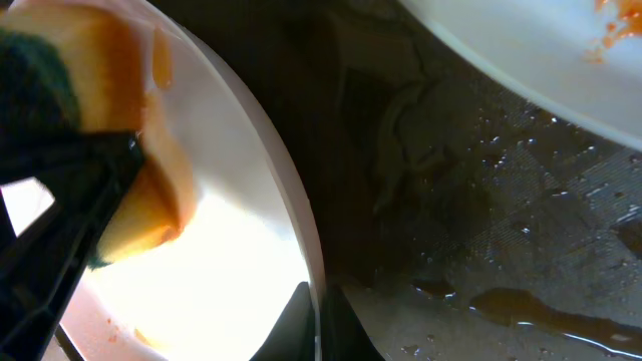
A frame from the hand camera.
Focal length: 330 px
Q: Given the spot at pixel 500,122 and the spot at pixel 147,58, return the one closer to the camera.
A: spot at pixel 500,122
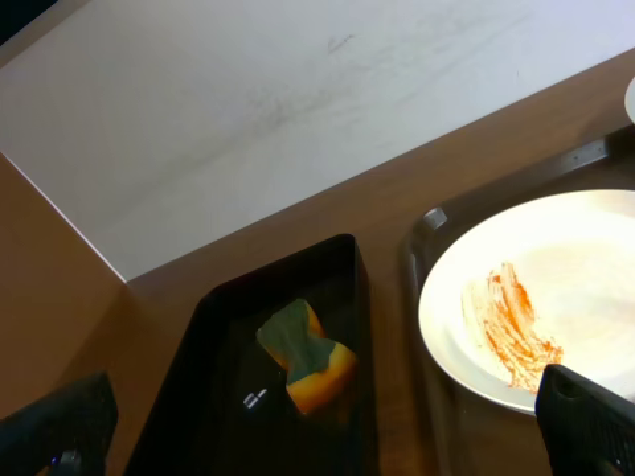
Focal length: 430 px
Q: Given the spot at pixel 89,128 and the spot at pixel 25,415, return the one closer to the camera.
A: spot at pixel 25,415
